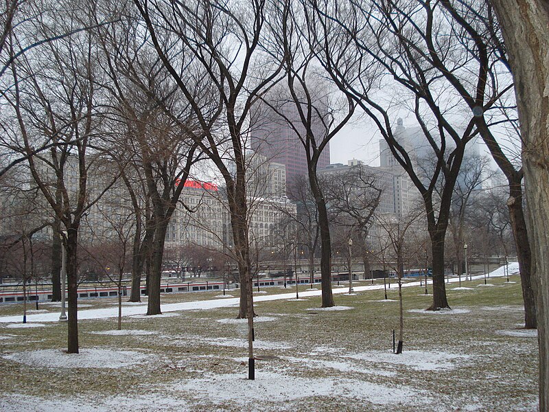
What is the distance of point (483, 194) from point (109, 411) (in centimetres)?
7858

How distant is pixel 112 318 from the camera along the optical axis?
2081 centimetres

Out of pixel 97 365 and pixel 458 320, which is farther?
pixel 458 320

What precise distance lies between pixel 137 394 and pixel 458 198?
161 feet

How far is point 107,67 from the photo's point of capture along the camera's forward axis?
1988 cm

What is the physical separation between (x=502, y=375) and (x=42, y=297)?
109 feet

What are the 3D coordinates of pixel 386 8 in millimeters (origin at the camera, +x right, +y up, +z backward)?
(3647, 6413, -16391)

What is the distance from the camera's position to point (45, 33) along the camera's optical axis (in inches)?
372

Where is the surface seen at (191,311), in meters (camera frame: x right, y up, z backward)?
(-3.93, -5.00, -23.94)

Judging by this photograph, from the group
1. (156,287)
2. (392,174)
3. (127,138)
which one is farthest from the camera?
(392,174)

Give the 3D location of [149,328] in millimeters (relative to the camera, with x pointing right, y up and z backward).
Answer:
(-4238, -4168, -17156)

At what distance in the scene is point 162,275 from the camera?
75.1 metres

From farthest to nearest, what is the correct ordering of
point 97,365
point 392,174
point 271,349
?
point 392,174, point 271,349, point 97,365

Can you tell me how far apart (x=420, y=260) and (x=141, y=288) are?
2313 centimetres

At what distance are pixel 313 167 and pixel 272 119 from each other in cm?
370

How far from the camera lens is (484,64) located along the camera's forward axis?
583 inches

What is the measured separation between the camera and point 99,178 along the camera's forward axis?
12.3 meters

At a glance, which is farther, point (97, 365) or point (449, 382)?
point (97, 365)

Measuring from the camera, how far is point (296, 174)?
56562 millimetres

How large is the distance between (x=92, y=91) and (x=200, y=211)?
8.49m

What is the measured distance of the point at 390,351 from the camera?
11.6m

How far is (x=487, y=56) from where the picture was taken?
51.2 feet
